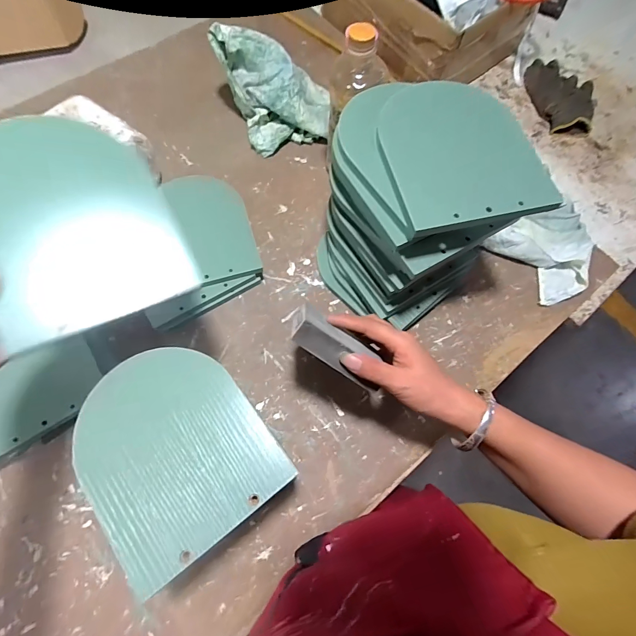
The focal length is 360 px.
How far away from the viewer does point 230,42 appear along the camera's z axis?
0.538 metres

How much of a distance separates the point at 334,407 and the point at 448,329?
19.4cm

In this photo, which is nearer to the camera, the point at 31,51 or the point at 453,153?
the point at 453,153

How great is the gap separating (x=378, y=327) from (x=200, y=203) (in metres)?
0.310

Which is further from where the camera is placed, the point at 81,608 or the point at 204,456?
the point at 81,608

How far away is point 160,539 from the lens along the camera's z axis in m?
0.284

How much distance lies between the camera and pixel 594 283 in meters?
0.547

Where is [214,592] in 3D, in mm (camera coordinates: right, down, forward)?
(-111, 295, 387)

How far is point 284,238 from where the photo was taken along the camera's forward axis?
54.5cm

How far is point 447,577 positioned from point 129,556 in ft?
0.768

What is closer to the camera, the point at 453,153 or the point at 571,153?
the point at 453,153

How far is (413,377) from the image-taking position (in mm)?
336

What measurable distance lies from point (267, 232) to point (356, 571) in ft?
1.437

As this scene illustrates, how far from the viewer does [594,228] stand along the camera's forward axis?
598 millimetres

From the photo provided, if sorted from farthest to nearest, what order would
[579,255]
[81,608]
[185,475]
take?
[579,255]
[81,608]
[185,475]

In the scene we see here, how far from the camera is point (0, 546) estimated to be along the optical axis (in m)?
0.394

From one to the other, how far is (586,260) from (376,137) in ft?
1.256

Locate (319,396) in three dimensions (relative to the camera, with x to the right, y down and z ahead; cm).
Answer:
(0.2, 10.2, 46.4)

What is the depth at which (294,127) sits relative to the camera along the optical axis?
0.589 m

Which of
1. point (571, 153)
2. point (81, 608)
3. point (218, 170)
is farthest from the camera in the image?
point (571, 153)

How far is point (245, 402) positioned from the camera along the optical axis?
32.5cm

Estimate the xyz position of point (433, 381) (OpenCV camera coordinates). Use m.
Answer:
(0.108, 0.059, 0.337)

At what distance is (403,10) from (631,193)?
50.6 centimetres
